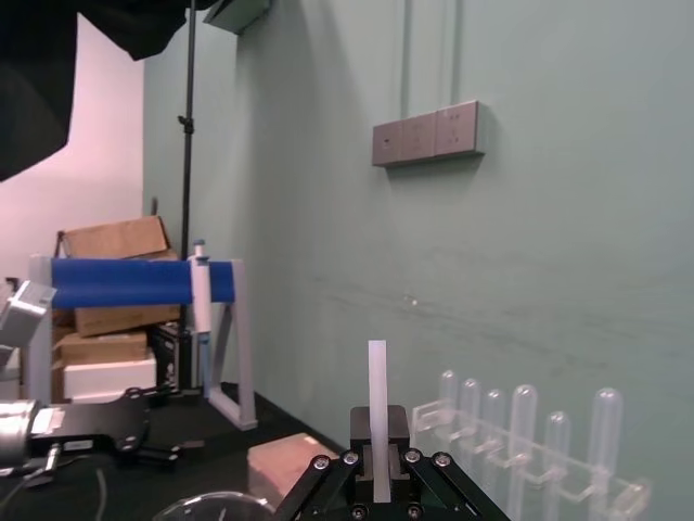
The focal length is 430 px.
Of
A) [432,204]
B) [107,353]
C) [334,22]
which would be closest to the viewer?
[432,204]

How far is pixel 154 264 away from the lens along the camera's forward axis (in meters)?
0.639

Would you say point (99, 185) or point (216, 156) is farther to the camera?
point (99, 185)

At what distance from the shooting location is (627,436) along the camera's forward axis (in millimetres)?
594

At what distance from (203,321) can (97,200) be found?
2071mm

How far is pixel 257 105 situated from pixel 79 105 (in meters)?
1.392

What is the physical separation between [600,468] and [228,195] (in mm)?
1516

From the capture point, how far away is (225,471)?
56.4cm

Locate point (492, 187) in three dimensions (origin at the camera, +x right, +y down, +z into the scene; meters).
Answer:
(0.253, -0.143, 0.761)

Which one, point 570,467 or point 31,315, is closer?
point 570,467

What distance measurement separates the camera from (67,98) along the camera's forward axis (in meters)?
1.113

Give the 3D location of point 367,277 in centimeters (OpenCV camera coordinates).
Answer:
(3.7, 2.3, 101.0)

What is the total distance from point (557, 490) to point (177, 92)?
225.4 centimetres

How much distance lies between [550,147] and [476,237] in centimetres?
19.4

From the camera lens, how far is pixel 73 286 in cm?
56.3

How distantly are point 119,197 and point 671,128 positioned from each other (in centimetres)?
251.8

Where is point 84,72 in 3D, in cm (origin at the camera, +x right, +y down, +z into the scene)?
(-139.9, -102.2, 221.3)

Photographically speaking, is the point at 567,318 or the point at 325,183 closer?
the point at 567,318

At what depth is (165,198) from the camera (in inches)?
85.51

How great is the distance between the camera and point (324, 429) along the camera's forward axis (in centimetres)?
113.5

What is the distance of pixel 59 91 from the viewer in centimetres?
110.0

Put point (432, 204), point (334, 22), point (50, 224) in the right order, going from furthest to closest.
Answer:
point (50, 224), point (334, 22), point (432, 204)

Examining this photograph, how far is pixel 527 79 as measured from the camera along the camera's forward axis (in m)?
0.714
